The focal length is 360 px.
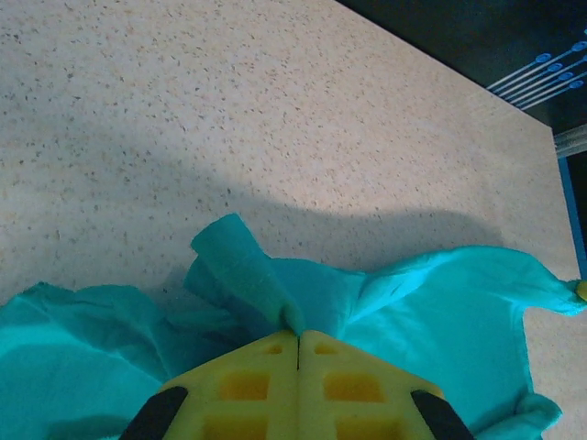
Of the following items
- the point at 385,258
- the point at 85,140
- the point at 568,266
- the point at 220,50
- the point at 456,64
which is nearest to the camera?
the point at 85,140

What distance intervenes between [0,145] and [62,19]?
10.5cm

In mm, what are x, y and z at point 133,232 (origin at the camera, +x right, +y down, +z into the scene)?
(-112, 9, 249)

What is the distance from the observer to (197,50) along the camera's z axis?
0.308 metres

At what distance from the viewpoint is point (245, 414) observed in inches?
2.35

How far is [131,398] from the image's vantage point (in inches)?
8.76

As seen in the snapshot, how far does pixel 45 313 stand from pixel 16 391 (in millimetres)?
44

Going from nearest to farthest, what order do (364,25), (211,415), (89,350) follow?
(211,415), (89,350), (364,25)

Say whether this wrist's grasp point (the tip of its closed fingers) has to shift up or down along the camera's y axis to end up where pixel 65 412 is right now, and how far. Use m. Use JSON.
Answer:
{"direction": "down", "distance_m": 0.078}

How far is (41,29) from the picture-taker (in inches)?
9.64

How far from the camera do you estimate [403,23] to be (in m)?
0.464

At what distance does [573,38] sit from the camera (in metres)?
0.486

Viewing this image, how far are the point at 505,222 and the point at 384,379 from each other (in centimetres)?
55.1

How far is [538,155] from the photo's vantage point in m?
0.645

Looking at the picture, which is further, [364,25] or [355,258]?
[364,25]

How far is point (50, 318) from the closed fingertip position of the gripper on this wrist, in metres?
0.179

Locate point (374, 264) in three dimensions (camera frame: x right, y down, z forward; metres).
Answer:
(0.083, 0.046, 0.366)

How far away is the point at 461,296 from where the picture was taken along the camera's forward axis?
0.423m

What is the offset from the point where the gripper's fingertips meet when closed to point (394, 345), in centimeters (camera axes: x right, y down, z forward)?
(9.9, 9.0, 25.8)

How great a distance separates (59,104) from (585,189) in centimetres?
87.3

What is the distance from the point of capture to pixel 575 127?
2.294 ft

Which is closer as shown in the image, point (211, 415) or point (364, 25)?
point (211, 415)

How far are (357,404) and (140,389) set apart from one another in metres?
0.211

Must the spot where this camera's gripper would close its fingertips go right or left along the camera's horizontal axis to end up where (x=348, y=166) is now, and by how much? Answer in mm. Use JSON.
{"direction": "right", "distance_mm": 56}

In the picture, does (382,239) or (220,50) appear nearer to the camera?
(220,50)

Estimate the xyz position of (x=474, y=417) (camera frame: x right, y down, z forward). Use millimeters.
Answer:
(199, 218, 389)

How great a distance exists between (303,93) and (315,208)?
0.396 ft
